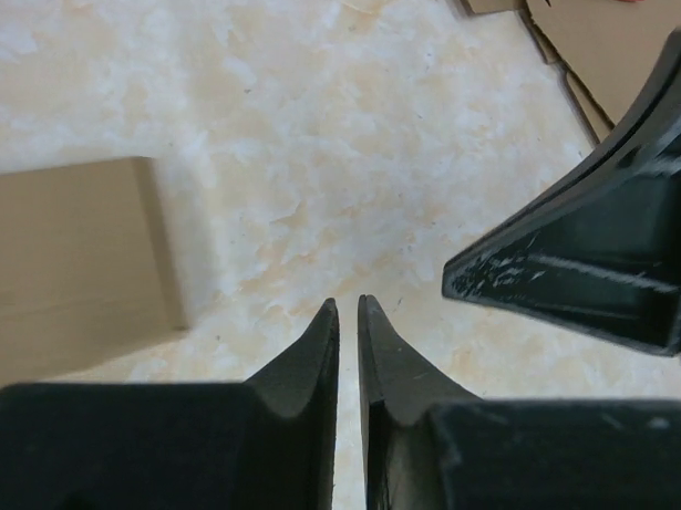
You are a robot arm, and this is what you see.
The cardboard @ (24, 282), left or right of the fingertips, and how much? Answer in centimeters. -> left: 15.2 cm
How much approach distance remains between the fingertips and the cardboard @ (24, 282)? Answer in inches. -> 1.8 in
